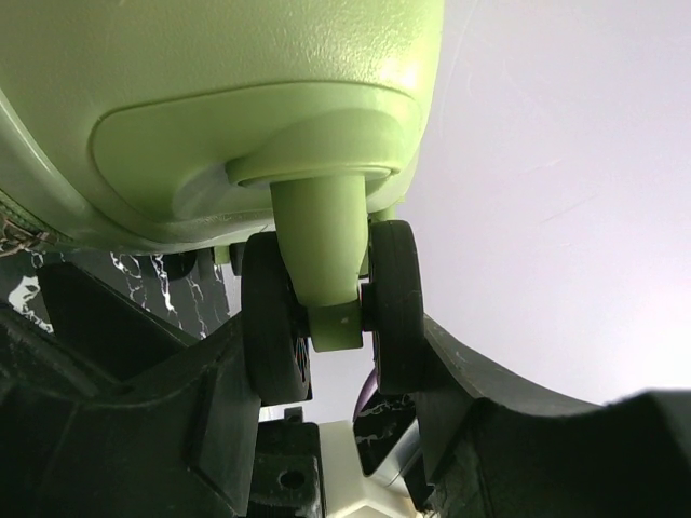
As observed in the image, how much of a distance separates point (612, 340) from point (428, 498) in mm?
447

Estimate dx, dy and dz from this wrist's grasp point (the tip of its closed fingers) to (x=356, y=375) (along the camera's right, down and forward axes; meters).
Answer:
(0.016, 0.148, 0.480)

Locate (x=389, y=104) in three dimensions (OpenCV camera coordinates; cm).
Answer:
(1.0, -3.8, 10.1)

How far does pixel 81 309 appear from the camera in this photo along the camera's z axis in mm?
162

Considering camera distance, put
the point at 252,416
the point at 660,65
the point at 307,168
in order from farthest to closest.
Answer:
the point at 660,65 > the point at 252,416 > the point at 307,168

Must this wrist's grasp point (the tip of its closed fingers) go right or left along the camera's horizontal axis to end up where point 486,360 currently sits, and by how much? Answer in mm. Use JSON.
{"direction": "right", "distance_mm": 34}

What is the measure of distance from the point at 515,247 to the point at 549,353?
0.140 m

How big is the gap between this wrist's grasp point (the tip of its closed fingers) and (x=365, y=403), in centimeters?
7.0

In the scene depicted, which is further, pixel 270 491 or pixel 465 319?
pixel 465 319

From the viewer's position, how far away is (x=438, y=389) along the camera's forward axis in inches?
4.17

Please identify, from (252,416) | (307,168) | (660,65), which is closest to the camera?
(307,168)

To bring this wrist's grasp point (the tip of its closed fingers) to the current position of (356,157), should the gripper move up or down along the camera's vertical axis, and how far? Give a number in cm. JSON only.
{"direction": "up", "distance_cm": 4.4}

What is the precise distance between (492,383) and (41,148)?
11.5 centimetres

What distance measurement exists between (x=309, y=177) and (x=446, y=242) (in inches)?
17.40

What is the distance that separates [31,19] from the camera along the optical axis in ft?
0.267

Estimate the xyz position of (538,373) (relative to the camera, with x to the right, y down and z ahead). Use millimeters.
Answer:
(242, 140, 529)

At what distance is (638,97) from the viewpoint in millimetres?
436

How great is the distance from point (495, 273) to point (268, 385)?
449 mm

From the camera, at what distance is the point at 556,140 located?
0.462 m

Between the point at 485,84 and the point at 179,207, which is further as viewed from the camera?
the point at 485,84

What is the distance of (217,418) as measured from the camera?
0.086m

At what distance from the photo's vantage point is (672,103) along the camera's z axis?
0.433 metres

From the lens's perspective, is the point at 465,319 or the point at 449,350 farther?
the point at 465,319

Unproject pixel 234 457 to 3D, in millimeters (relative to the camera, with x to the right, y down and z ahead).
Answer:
(-27, 47, 100)

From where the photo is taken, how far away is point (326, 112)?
0.095m

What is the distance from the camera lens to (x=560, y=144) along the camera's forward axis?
46.2cm

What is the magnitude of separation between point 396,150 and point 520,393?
0.204 feet
